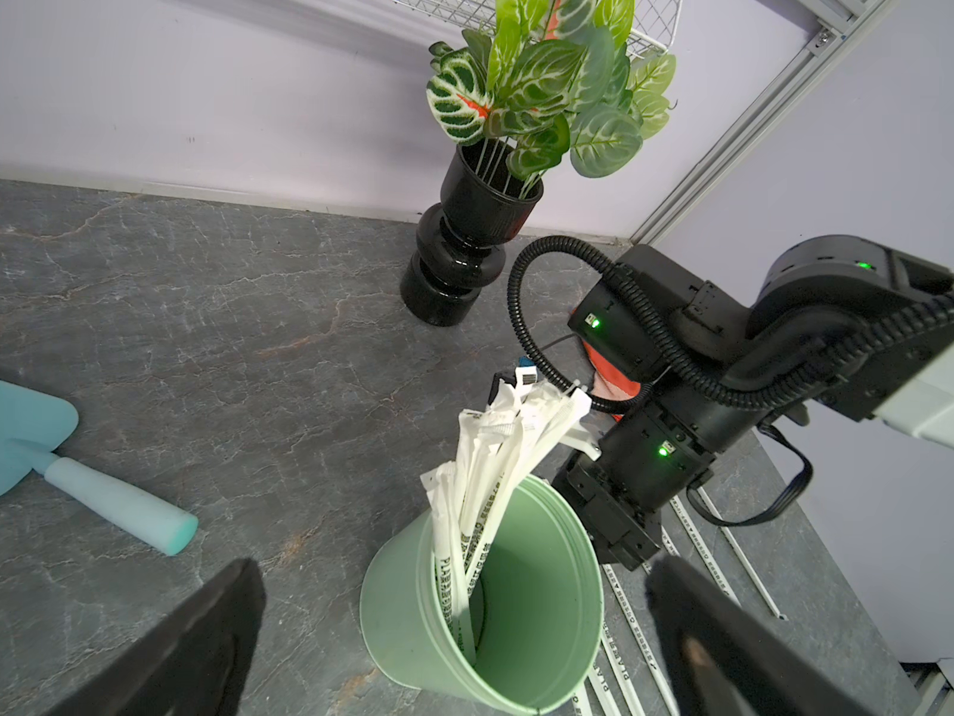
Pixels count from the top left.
measured fingertip distance to the mint-green cup (mm) = 180
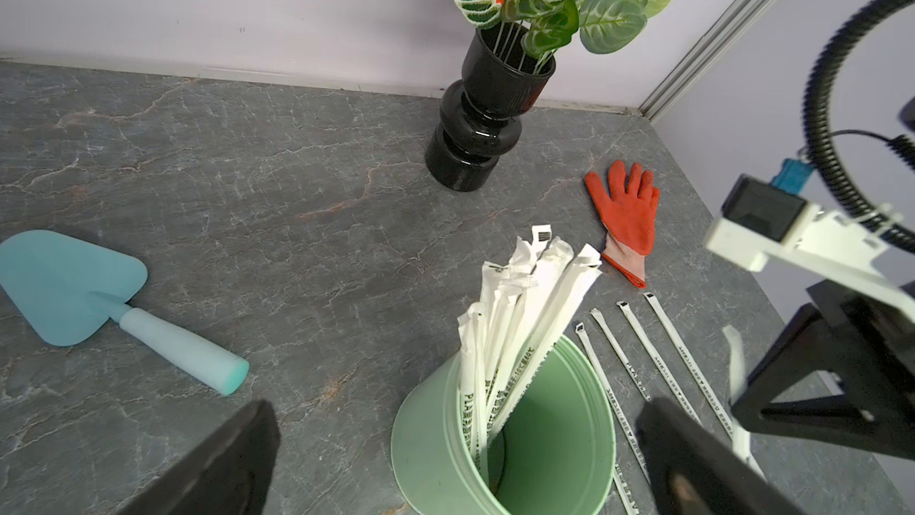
measured fingertip distance to the teal trowel (mm) = 362
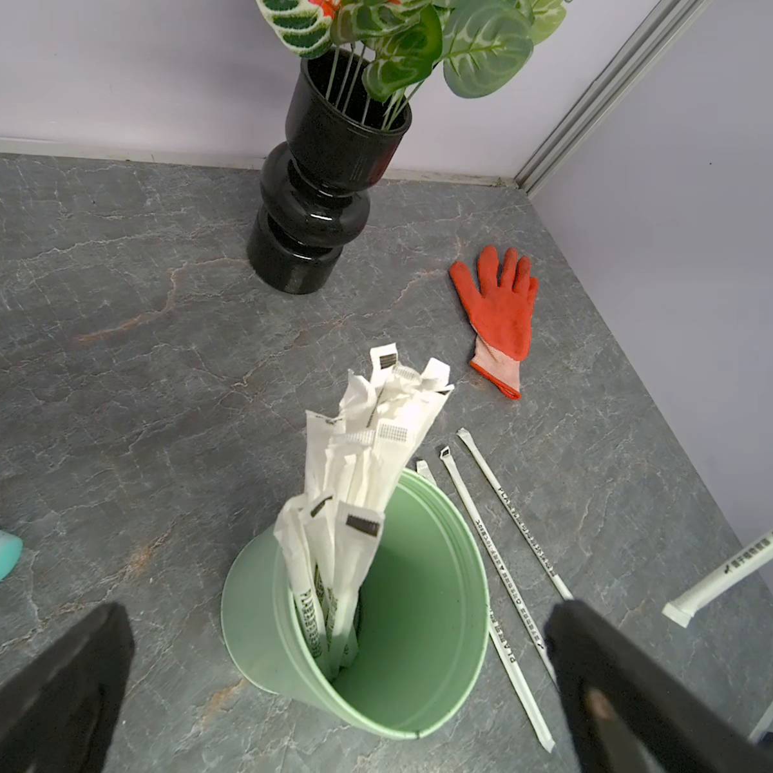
measured fingertip distance to the black vase (mm) = 304
